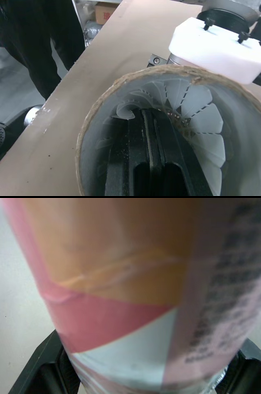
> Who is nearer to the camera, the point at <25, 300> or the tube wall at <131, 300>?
The tube wall at <131, 300>.
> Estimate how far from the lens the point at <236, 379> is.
Roughly 0.063 metres.
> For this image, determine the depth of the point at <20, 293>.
Roughly 0.126 metres.
